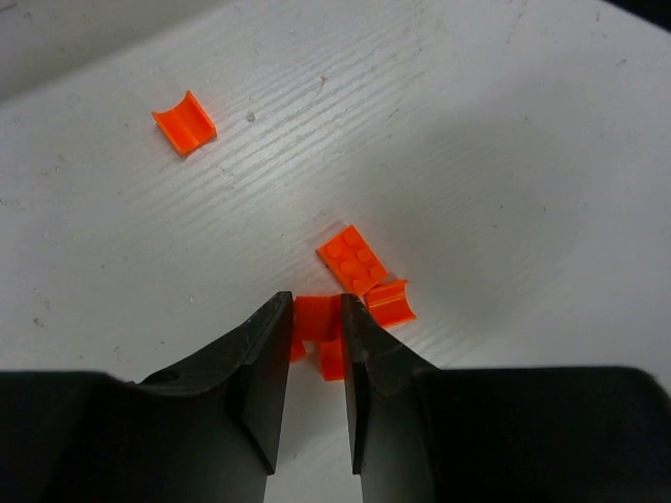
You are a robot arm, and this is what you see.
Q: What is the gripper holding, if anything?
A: It appears to have a small orange block between its fingertips.
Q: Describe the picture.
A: A black two-fingered gripper reaches over a scuffed, pale surface with several small orange toy-brick-like pieces on it, most of them clustered near its fingertips and one lying apart at the upper left.
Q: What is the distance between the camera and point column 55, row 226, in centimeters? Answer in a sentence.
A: The distance from the camera to point column 55, row 226 is 14.1 centimetres.
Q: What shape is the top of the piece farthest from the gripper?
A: It has a curved, concave top like a shallow trough.
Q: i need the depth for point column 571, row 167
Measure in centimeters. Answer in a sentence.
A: From the lens, point column 571, row 167 is about 18.2 centimetres away.
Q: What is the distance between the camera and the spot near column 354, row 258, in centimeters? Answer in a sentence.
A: The depth of the spot near column 354, row 258 is 15.4 centimetres.
